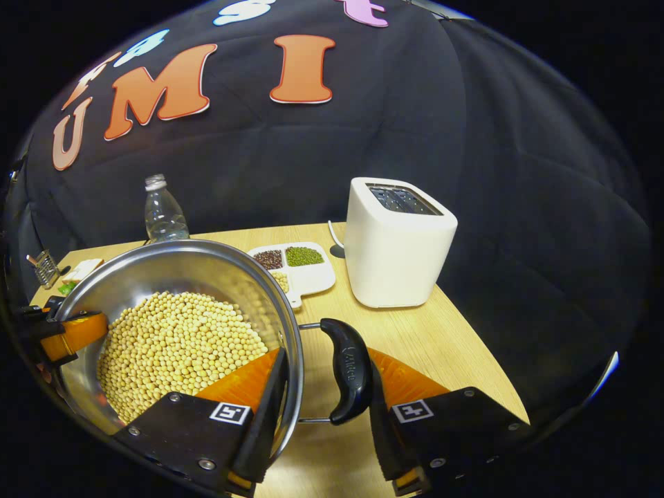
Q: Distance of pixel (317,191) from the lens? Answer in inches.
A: ~22.1 inches
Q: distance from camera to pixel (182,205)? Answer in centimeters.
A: ~49.1 centimeters
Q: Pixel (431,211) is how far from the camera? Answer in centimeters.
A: ~25.9 centimeters
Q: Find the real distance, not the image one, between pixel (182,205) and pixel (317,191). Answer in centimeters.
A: ~37.5 centimeters
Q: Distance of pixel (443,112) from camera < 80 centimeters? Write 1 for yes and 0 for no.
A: 1
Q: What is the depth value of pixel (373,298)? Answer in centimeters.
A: ~26.2 centimeters
